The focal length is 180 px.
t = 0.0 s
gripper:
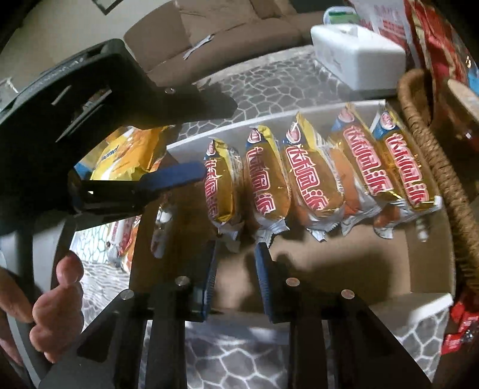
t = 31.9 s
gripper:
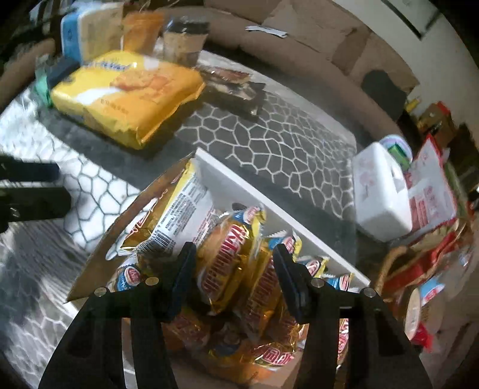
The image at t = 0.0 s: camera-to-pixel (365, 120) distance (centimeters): 12.5
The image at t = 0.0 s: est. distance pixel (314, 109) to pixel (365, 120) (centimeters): 5.0
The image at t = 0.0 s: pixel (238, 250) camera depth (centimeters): 17.8
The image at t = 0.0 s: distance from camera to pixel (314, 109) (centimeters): 13.9
